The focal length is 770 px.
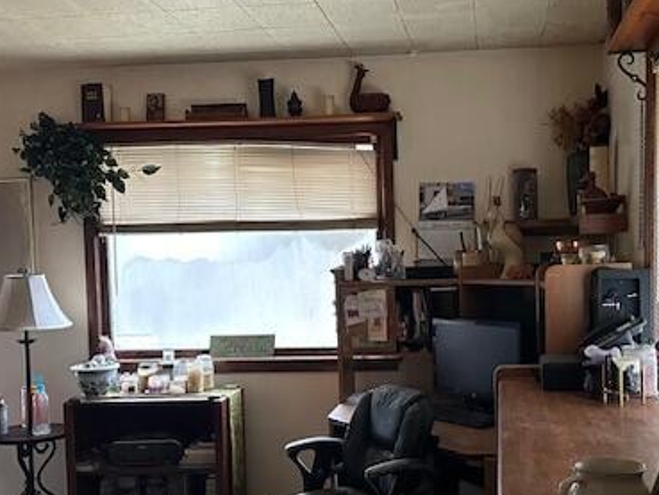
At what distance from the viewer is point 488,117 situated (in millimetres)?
3812

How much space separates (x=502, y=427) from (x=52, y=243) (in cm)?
292

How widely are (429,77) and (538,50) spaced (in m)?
0.55

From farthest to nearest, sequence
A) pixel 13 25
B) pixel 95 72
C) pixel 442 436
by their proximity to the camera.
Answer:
pixel 95 72
pixel 13 25
pixel 442 436

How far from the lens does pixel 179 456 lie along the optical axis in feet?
12.1

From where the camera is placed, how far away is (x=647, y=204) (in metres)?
2.77

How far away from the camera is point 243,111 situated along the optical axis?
4006 millimetres

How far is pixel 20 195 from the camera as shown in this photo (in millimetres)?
4276

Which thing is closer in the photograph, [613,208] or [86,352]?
[613,208]

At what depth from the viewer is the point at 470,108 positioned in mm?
3835

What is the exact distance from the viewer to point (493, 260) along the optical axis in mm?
3574

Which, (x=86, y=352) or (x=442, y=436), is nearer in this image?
(x=442, y=436)

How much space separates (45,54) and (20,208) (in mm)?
820

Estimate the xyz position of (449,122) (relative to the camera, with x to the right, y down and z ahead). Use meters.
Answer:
(0.60, -0.62, 3.85)

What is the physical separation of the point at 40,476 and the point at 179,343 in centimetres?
105

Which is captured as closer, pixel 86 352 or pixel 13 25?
pixel 13 25

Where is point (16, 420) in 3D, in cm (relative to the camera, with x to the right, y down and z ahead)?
(-165, 93, 425)

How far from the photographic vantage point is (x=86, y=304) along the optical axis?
4215mm

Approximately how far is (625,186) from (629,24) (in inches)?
32.0

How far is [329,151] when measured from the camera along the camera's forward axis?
158 inches

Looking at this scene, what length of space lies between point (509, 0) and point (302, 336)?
6.39 ft

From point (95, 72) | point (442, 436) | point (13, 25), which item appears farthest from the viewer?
point (95, 72)

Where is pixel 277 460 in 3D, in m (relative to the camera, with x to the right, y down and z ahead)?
(-0.27, 1.11, 4.00)
